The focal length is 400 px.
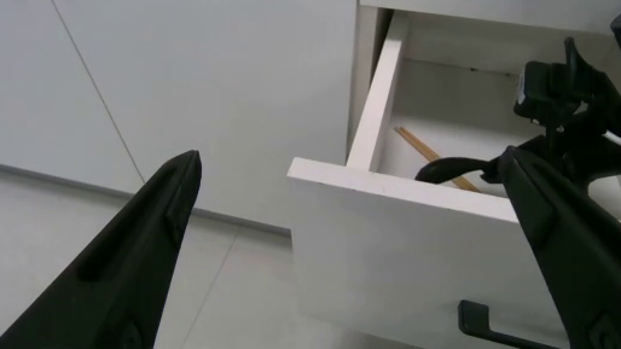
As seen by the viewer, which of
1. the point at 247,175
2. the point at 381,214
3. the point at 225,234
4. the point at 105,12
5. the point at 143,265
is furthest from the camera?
the point at 225,234

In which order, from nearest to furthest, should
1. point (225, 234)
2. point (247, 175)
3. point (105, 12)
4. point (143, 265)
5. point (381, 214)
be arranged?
point (143, 265) → point (381, 214) → point (105, 12) → point (247, 175) → point (225, 234)

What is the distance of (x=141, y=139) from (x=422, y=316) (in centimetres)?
53.1

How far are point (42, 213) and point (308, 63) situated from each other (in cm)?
81.0

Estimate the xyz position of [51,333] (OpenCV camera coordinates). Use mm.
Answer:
(-44, 27, 67)

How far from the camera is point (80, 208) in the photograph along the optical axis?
93.2 centimetres

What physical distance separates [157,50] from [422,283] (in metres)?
0.426

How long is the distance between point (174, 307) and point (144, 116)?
37.6 cm

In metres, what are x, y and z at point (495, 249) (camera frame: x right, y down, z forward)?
(0.117, 0.047, 0.243)

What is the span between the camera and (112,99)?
2.010 feet

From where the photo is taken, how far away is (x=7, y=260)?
0.859 metres

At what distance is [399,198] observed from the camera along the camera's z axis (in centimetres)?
23.6

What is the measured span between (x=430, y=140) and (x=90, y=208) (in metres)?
0.798

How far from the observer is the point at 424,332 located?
0.360 m

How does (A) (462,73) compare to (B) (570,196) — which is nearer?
(B) (570,196)

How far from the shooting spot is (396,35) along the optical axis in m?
0.436

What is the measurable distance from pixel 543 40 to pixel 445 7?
0.917 feet

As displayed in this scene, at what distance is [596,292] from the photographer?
8.0cm

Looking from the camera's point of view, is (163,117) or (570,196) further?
(163,117)

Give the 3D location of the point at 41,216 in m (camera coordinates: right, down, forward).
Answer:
(-0.621, 0.098, 0.924)

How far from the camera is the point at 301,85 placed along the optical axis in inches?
18.90

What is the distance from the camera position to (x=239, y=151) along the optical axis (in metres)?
0.608

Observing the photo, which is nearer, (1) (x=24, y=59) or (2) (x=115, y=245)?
(2) (x=115, y=245)
